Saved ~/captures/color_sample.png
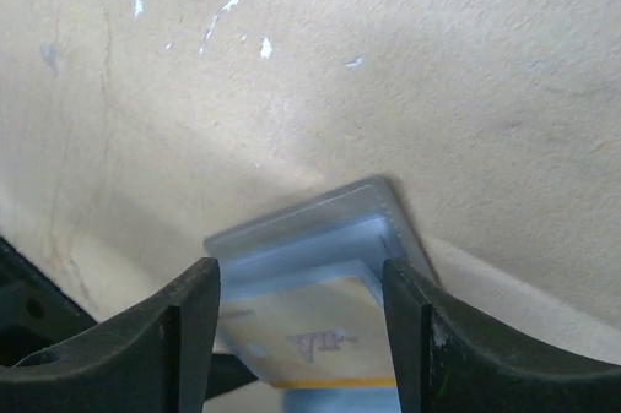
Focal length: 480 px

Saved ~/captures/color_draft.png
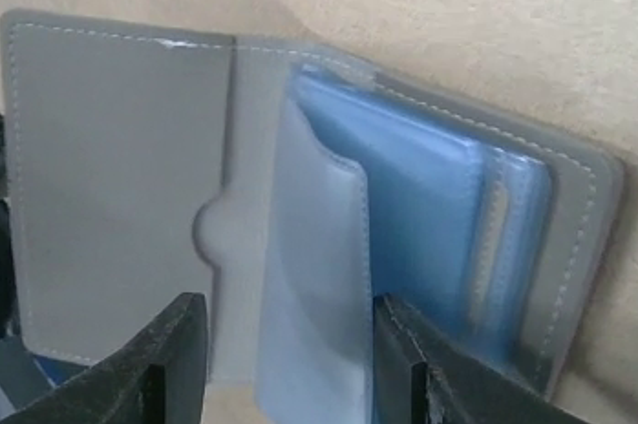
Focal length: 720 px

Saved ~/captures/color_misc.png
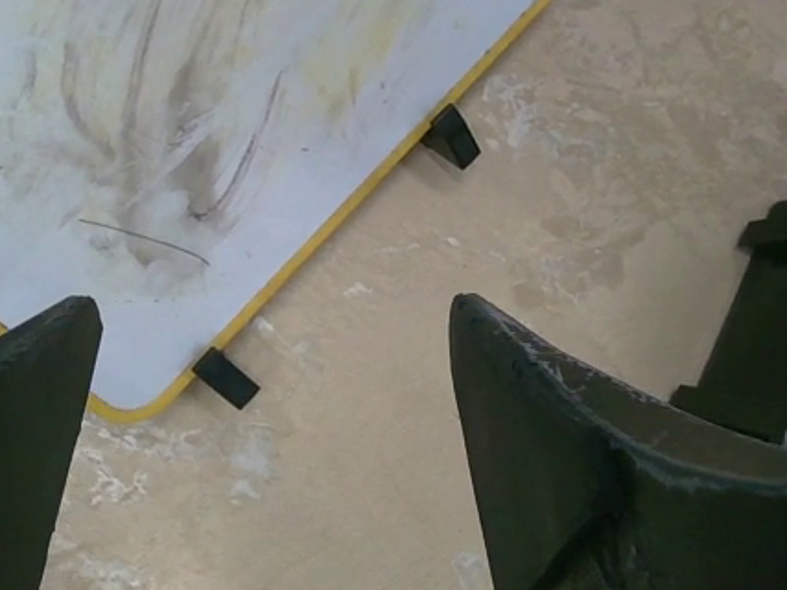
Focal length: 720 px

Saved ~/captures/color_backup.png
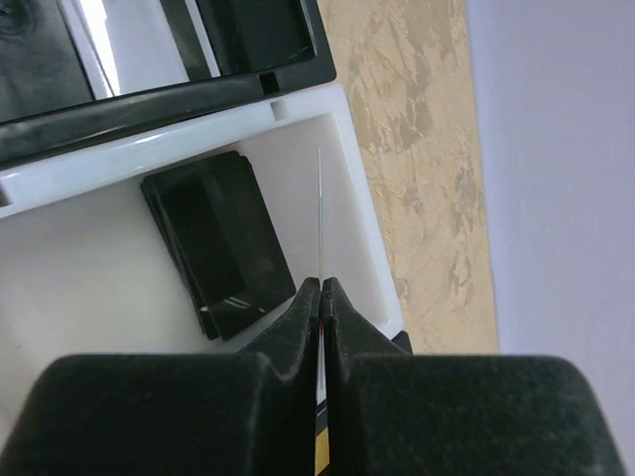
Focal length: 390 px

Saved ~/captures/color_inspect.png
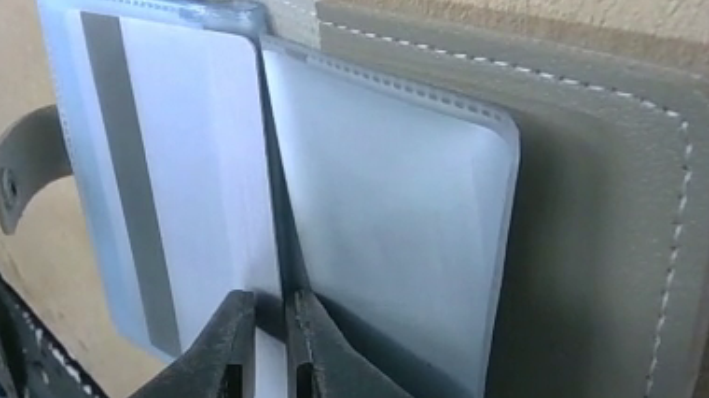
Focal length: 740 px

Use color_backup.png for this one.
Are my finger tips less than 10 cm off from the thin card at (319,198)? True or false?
True.
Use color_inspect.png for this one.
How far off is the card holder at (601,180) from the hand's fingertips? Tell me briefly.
My estimate: 7.8 cm.
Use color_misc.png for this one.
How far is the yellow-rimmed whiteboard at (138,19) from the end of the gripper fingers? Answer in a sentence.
Distance is 14.6 cm.
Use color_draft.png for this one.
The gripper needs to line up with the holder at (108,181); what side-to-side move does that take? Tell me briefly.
Something like 4.7 cm left.
